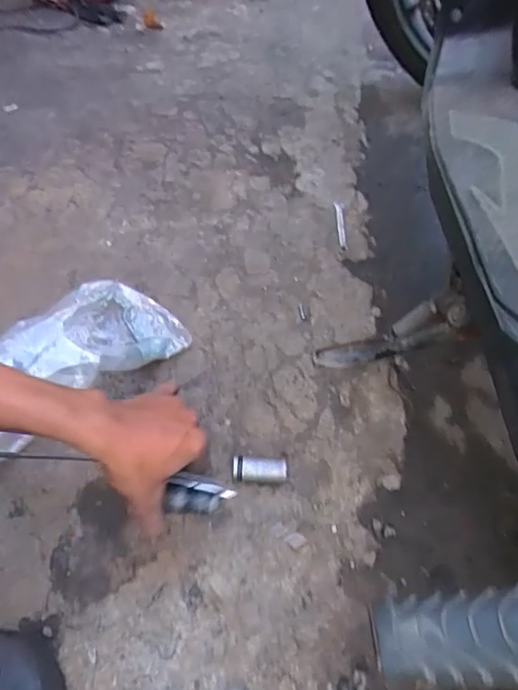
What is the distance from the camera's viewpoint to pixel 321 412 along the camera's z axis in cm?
58.7

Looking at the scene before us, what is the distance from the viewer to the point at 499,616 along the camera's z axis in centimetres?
18.0

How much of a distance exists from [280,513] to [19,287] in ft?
1.58

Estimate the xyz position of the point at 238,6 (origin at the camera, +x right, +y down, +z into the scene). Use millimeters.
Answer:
(-50, -837, 1205)

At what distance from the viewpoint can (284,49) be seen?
1.13 m

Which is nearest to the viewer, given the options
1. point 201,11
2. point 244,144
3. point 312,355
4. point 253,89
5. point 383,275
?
point 312,355

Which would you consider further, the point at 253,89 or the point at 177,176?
the point at 253,89

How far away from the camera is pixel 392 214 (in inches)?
31.06

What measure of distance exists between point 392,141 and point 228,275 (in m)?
0.44

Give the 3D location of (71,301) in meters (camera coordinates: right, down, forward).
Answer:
(-0.214, -0.050, 0.558)

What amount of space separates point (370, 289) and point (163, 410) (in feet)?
1.27

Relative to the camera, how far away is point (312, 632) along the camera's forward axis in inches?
18.09

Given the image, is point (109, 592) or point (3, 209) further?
point (3, 209)

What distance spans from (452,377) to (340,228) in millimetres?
279

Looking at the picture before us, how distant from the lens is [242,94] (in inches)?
38.47

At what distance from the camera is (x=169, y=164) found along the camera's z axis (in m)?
0.86

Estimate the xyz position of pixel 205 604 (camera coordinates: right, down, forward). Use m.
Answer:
(-0.051, 0.248, 0.467)

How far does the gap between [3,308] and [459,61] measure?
2.114 ft

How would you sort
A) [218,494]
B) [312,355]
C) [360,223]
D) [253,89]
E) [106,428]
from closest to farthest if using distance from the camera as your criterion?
[106,428]
[218,494]
[312,355]
[360,223]
[253,89]

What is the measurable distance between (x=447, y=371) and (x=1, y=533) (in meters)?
0.54

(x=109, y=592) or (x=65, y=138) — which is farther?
(x=65, y=138)

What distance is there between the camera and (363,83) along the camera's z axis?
1.00 m

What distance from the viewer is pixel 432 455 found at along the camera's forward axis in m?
0.57
